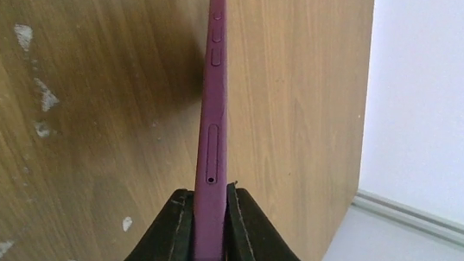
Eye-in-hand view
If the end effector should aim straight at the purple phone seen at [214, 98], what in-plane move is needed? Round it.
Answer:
0 centimeters to the right, 2 centimeters up
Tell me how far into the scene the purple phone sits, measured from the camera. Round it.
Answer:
around 11 centimeters
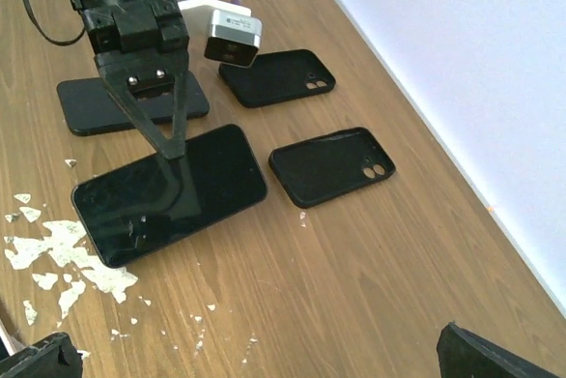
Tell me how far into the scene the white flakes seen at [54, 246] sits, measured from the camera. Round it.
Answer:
around 31 centimeters
